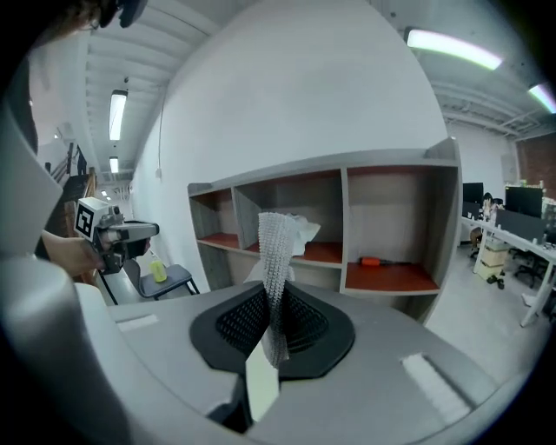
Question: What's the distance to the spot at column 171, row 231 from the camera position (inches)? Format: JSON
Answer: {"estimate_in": 43.1}

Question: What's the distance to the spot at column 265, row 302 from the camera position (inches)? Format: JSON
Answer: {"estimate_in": 3.6}

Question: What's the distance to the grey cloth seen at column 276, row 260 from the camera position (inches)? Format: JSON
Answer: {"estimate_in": 3.7}

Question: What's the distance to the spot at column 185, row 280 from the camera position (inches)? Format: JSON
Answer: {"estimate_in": 31.6}

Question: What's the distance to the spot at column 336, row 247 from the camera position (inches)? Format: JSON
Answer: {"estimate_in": 14.0}

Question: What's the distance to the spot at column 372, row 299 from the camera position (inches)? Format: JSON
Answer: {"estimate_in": 14.0}

